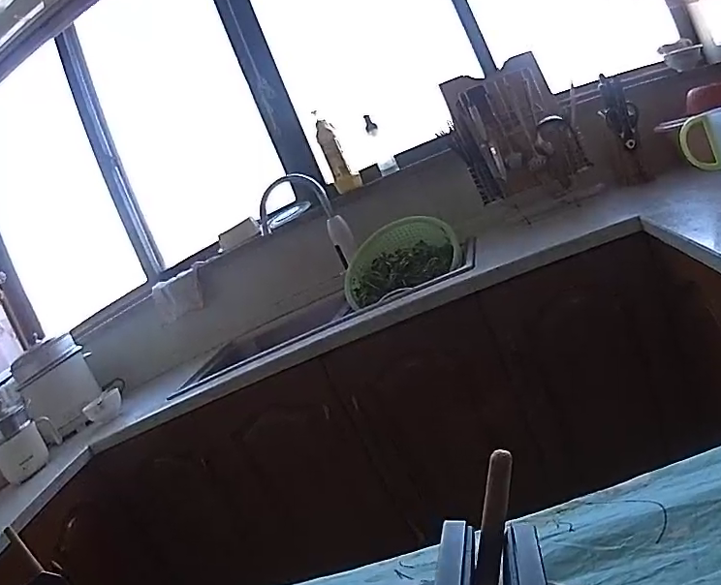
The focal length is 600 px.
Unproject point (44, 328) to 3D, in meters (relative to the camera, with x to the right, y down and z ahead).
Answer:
(-1.404, 0.104, 2.366)

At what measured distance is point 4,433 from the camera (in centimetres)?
140.1

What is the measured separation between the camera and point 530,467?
1.293 meters

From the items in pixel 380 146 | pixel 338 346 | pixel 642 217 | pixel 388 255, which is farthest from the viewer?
pixel 380 146

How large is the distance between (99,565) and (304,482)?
583 millimetres

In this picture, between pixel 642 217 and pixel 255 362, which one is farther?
pixel 255 362

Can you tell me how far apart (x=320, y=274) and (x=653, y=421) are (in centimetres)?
121.7

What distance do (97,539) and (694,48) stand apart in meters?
2.343

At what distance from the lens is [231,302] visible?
6.987 ft

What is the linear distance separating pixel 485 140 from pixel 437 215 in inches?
11.52

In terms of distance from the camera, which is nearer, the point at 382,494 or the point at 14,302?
the point at 382,494

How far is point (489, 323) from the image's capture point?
1.223 metres

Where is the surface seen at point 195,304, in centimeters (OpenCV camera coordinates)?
(-60.7, 3.0, 213.6)

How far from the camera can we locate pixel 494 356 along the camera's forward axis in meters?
1.243

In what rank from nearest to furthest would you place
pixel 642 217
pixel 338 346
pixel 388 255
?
1. pixel 642 217
2. pixel 338 346
3. pixel 388 255

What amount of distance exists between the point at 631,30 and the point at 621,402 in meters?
1.458

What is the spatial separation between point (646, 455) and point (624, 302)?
387 millimetres

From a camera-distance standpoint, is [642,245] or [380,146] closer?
[642,245]

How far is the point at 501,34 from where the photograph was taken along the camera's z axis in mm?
1983

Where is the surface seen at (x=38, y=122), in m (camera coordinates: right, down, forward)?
(-1.378, -0.748, 2.189)

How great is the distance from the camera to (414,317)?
48.93 inches

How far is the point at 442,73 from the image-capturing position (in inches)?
80.03

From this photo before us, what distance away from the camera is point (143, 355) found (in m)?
2.210
